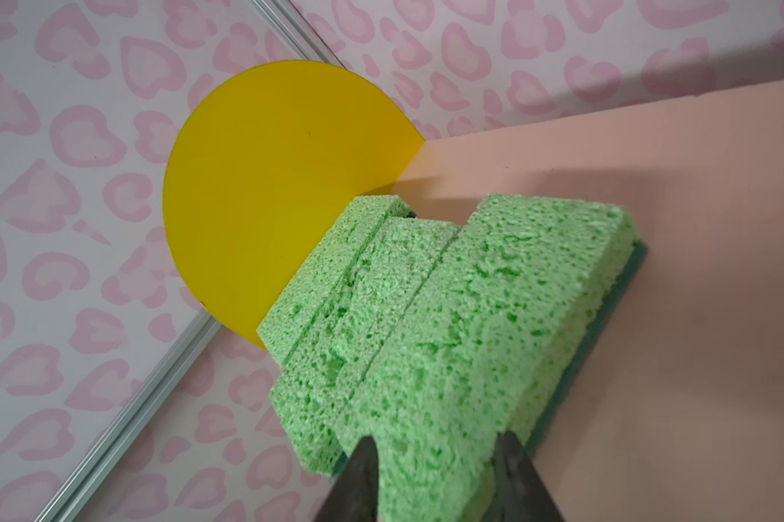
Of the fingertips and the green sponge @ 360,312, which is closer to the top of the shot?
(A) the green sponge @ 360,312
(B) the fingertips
A
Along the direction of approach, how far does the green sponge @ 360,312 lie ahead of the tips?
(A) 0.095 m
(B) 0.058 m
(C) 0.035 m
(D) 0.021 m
A
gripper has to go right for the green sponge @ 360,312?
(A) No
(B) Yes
A
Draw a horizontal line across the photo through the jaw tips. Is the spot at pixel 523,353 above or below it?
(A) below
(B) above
B
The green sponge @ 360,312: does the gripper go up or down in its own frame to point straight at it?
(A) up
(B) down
B
